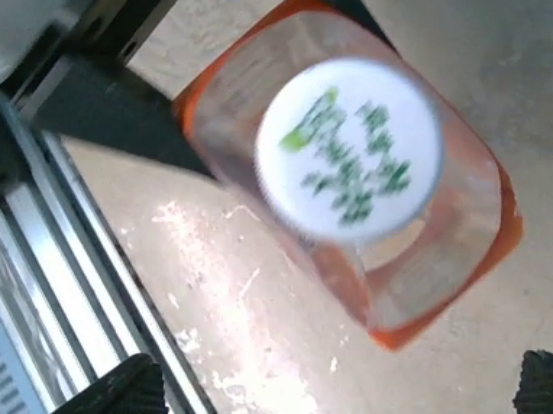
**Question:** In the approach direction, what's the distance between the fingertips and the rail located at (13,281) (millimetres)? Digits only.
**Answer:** 279

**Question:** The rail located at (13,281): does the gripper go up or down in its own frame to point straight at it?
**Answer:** down

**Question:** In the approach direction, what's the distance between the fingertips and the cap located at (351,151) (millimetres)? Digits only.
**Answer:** 11

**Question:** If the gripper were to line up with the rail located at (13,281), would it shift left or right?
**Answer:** left

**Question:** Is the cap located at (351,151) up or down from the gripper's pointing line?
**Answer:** up

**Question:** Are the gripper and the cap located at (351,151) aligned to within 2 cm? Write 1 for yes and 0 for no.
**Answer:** 0

